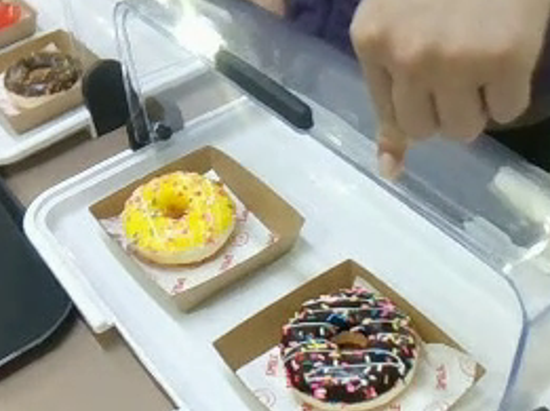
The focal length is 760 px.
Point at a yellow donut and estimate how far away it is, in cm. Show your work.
Pixel: (182, 213)
Edge pixels: (123, 219), (234, 219)
Apparent size = 234 − 123 = 111 px
Actual size ≈ 9.2 cm
Depth = focal length × actual size ÷ apparent size = 760 × 9.2 ÷ 111 = 63.0 cm
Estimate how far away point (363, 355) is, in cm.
49.7
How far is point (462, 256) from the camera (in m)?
0.604
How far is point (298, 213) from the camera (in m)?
0.607
